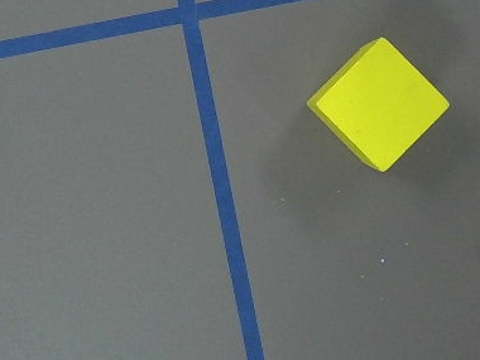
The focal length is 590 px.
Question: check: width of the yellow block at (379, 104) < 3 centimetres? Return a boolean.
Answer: false

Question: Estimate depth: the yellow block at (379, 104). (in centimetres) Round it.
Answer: Looking through the camera, the yellow block at (379, 104) is about 29 centimetres away.

